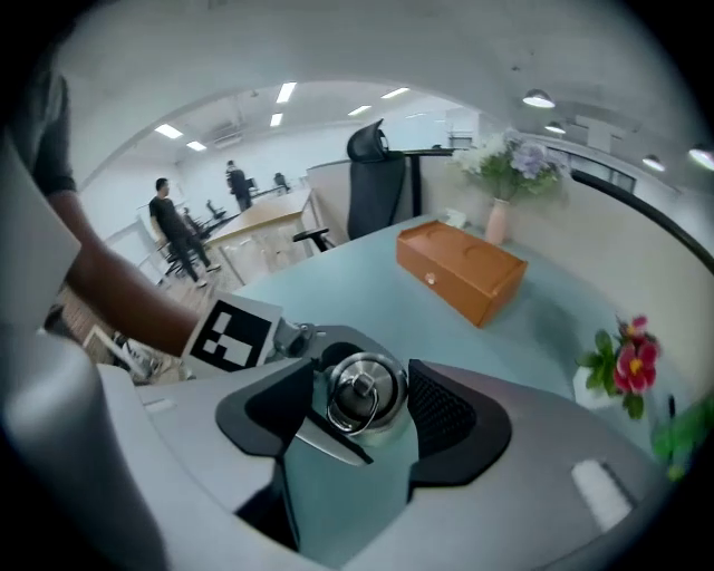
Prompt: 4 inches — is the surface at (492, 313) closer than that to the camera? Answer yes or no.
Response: No

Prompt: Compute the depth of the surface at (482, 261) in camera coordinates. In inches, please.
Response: 10.8 inches

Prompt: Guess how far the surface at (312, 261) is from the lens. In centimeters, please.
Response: 49.4 centimeters

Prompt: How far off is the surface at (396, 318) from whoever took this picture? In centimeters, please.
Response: 30.1 centimeters

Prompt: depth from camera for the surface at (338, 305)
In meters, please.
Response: 0.346 meters

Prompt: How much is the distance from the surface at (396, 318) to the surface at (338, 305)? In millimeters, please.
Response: 123 millimeters

